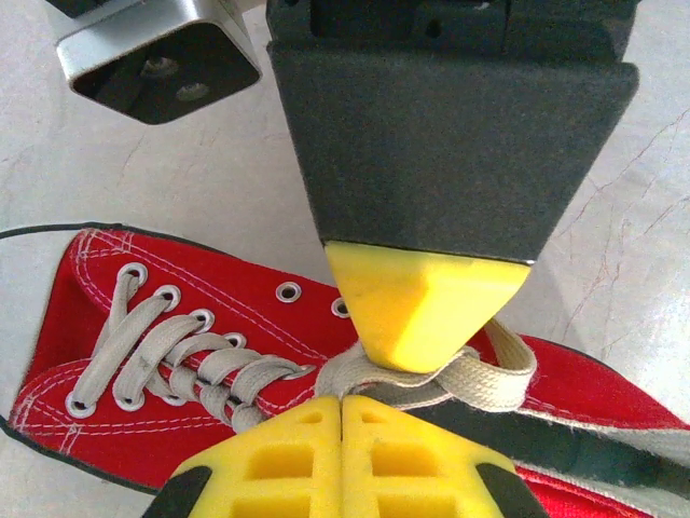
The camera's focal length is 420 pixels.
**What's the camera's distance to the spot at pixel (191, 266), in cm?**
The depth is 14.6 centimetres.

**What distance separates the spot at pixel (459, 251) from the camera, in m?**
0.071 metres, roughly.

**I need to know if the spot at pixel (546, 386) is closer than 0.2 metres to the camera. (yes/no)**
yes

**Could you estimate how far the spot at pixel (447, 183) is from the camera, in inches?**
Roughly 2.5 inches from the viewpoint.

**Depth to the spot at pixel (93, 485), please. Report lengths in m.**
About 0.165 metres from the camera.

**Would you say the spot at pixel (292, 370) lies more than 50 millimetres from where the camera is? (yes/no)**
yes

